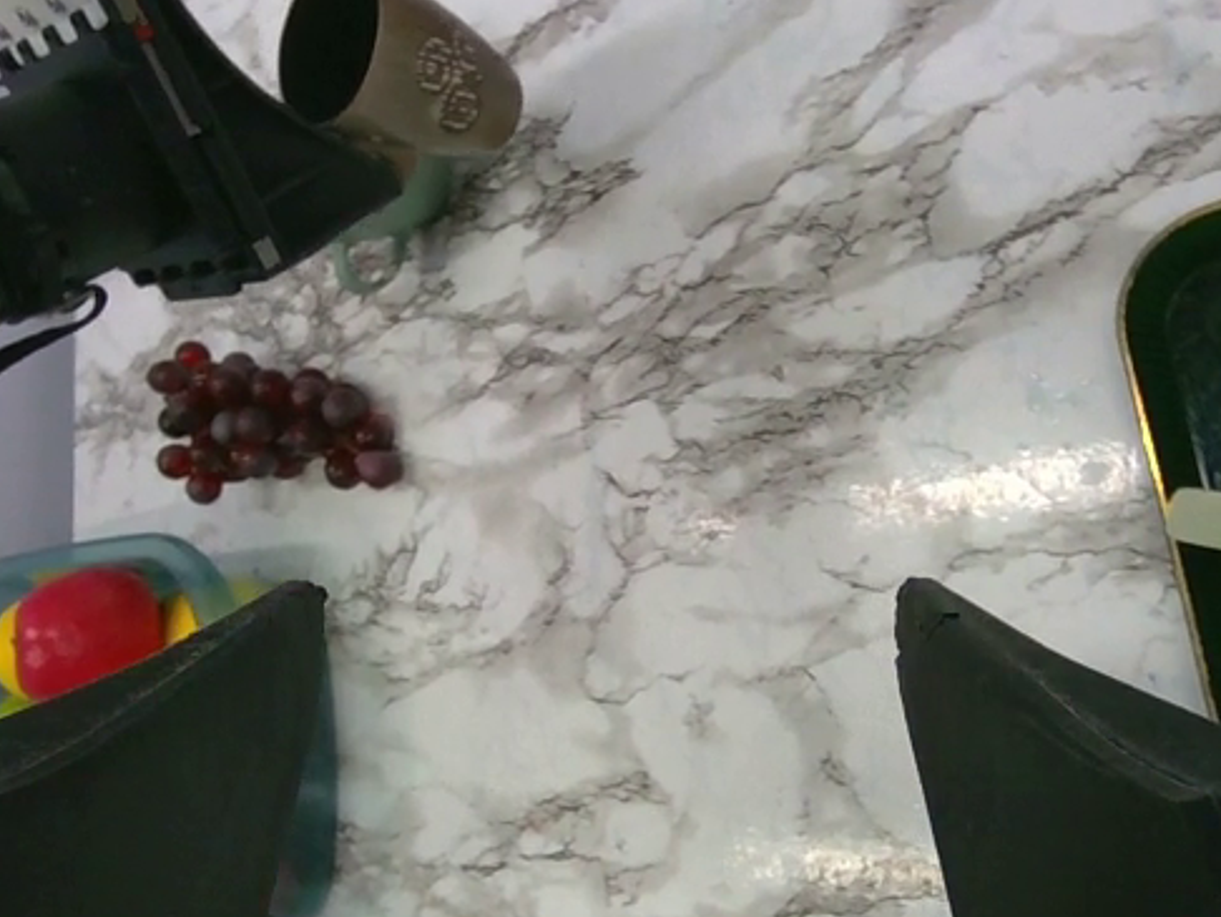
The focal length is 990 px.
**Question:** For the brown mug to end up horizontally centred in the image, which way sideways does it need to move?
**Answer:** right

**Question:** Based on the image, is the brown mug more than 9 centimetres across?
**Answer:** no

